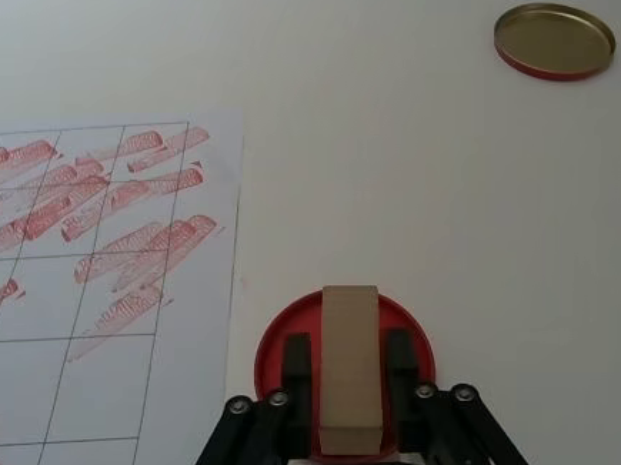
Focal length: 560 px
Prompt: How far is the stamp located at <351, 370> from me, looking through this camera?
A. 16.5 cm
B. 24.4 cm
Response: A. 16.5 cm

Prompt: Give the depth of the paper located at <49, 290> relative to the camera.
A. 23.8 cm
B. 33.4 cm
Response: A. 23.8 cm

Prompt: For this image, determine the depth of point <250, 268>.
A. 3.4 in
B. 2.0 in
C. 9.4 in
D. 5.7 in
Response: C. 9.4 in

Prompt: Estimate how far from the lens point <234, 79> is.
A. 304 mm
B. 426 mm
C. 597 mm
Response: A. 304 mm

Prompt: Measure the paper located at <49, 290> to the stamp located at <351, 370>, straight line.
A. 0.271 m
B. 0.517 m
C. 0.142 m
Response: C. 0.142 m

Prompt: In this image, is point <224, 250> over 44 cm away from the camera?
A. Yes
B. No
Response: B. No

